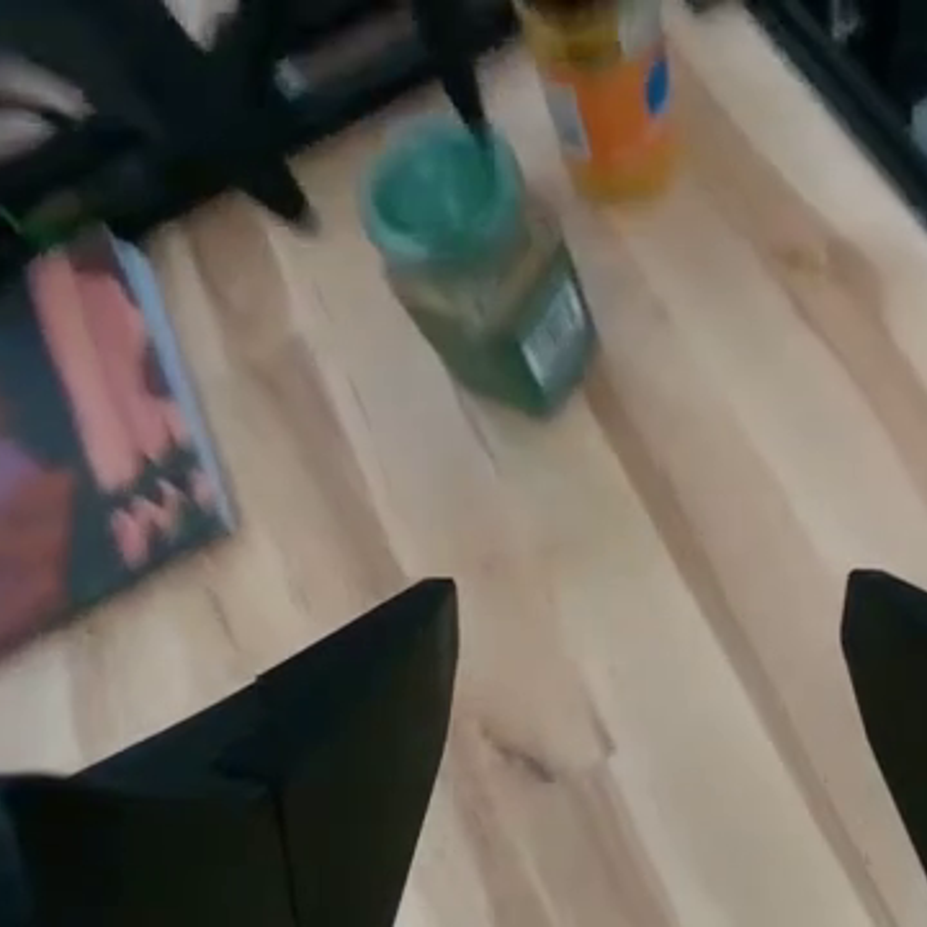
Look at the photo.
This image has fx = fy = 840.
| closest to fingertips between the orange bottle @ [603, 93] and the green-lidded jar @ [487, 258] | the green-lidded jar |
